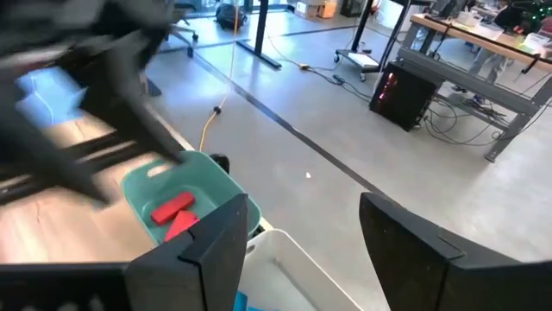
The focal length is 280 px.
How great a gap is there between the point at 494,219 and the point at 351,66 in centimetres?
240.0

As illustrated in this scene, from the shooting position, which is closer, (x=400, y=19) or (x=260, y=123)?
(x=260, y=123)

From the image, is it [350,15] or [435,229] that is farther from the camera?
[350,15]

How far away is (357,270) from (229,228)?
1520mm

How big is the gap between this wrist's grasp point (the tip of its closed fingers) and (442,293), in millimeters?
56

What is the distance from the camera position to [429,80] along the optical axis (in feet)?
7.740

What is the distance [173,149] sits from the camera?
0.583ft

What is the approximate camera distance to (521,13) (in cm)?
239.5

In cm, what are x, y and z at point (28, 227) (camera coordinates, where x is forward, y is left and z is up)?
(42.6, 39.1, -10.9)

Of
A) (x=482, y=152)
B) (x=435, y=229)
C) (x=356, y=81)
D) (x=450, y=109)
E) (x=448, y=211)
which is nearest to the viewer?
(x=435, y=229)

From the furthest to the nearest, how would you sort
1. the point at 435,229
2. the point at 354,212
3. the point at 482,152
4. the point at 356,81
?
the point at 356,81
the point at 482,152
the point at 354,212
the point at 435,229

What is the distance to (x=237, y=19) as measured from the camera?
3.812 metres

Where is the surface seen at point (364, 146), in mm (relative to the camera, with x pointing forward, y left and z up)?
(2309, -681, 82)

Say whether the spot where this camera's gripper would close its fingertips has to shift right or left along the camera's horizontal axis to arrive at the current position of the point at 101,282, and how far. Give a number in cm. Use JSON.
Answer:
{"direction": "left", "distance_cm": 3.4}

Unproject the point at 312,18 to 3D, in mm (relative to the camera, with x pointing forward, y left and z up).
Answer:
(5053, -561, 2492)

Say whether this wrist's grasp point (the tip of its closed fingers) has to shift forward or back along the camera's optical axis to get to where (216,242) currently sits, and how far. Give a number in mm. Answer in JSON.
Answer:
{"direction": "back", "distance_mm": 40}

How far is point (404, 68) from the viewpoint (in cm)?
247.8

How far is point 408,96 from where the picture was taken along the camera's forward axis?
99.39 inches

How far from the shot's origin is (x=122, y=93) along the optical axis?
0.169 metres

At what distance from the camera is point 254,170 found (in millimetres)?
1857

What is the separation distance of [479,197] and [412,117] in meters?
0.875

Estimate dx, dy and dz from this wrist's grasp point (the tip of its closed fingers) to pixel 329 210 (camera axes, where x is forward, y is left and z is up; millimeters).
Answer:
(1603, -279, -310)

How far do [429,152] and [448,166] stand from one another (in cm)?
18.6

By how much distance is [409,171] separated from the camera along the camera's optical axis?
2.151 m

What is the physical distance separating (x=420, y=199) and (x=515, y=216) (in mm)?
713

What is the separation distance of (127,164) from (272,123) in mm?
1794

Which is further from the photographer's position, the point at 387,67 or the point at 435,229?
the point at 387,67
